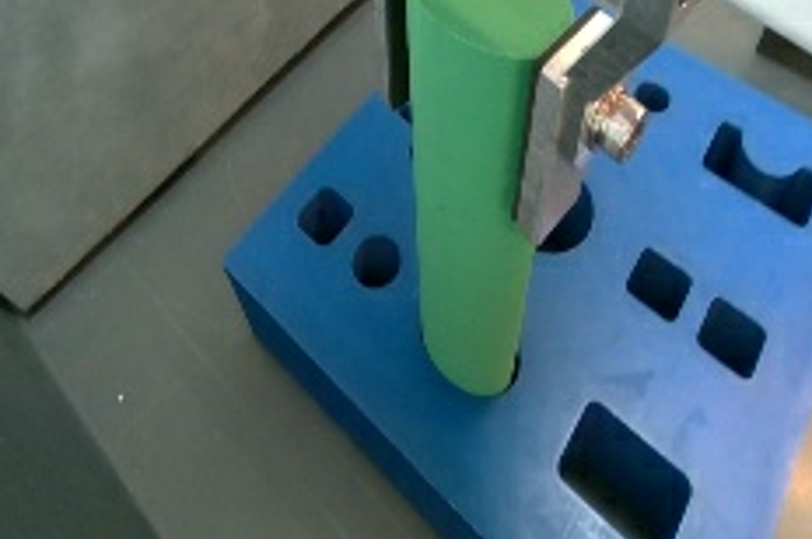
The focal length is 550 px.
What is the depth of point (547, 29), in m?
0.122
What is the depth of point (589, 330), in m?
0.229
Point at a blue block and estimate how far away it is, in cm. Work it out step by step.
Pixel: (624, 498)
Edge pixels: (236, 245), (808, 422)
Size in the image = √((808 - 236)² + (422 - 245)²) = 599 px
Physical size ≈ 24.6 cm
Distance = focal length · physical size / size in the image = 550 · 24.6 / 599 = 22.6 cm
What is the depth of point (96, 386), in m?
0.280
